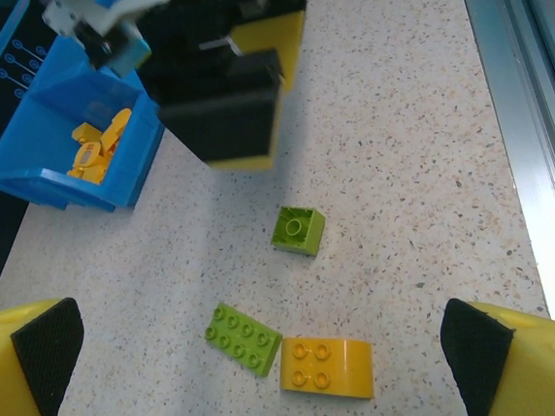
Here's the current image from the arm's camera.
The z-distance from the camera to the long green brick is 29 centimeters.
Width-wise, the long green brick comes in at 3 centimeters.
